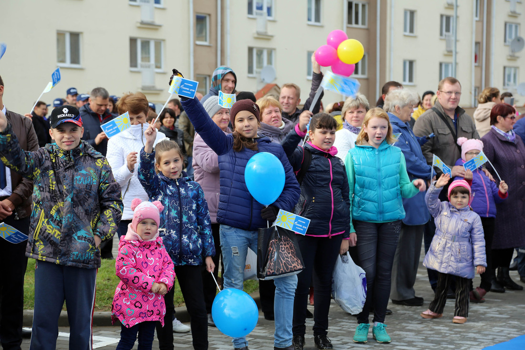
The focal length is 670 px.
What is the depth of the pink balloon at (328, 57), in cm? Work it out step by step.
Endpoints: (314, 56), (337, 56)
Actual span ≈ 23.7 cm
Span in pixels = 337 - 314 = 23 px
Distance from the camera = focal length · actual span / span in pixels = 670 · 23.7 / 23 = 690.4 cm
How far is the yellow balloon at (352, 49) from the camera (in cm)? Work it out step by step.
Endpoints: (336, 51), (364, 51)
Actual span ≈ 27.9 cm
Span in pixels = 364 - 336 = 28 px
Distance from the camera = focal length · actual span / span in pixels = 670 · 27.9 / 28 = 667.6 cm
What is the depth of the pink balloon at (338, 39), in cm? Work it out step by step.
Endpoints: (328, 44), (343, 31)
Actual span ≈ 21.4 cm
Span in pixels = √((343 - 328)² + (44 - 31)²) = 20 px
Distance from the camera = focal length · actual span / span in pixels = 670 · 21.4 / 20 = 716.9 cm
